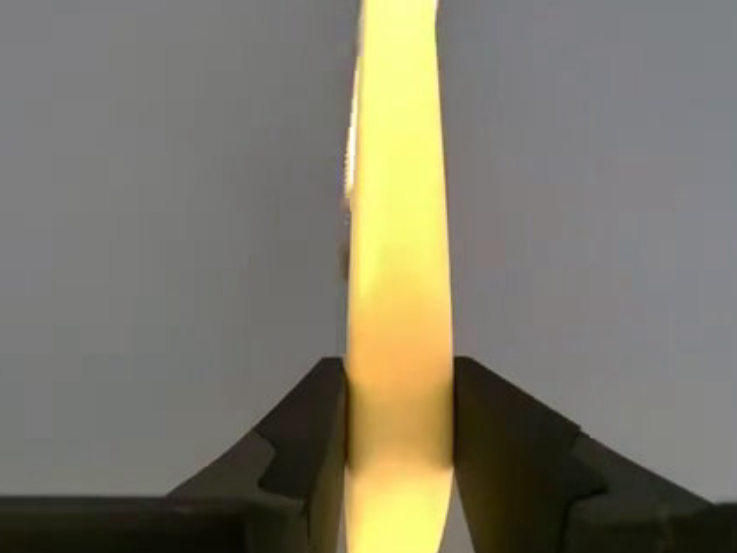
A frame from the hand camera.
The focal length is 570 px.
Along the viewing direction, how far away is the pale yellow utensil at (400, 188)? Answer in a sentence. The z-distance from the camera to the pale yellow utensil at (400, 188) is 0.101 m.
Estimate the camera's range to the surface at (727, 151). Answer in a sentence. The surface at (727, 151) has a depth from the camera of 0.156 m.
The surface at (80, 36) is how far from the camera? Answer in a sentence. The camera's distance to the surface at (80, 36) comes out to 0.123 m.
